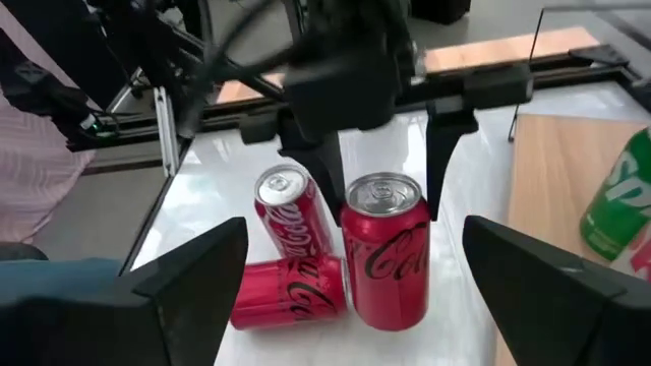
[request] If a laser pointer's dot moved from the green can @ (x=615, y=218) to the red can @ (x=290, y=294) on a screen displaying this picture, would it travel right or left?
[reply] left
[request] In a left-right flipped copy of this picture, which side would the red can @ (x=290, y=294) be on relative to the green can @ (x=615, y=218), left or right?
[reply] right
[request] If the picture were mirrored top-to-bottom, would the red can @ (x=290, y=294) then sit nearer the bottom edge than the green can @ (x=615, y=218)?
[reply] no
